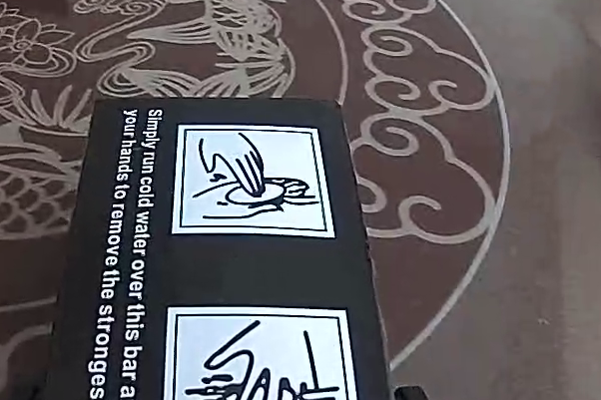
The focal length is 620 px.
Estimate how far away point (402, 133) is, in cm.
17.7
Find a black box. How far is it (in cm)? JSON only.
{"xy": [215, 398], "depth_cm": 9.9}
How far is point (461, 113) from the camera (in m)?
0.18
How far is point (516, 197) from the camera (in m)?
0.16
